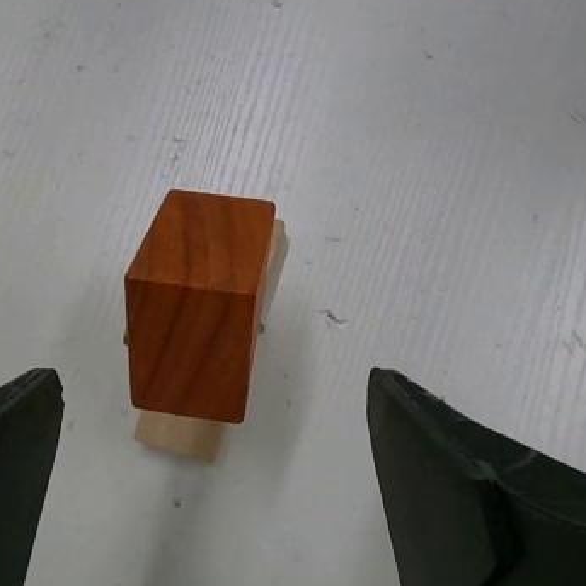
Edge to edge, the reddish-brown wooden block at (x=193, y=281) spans 3.0 centimetres.
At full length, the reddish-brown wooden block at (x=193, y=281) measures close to 5.6 centimetres.
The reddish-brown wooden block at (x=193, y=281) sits 14.6 centimetres from the camera.
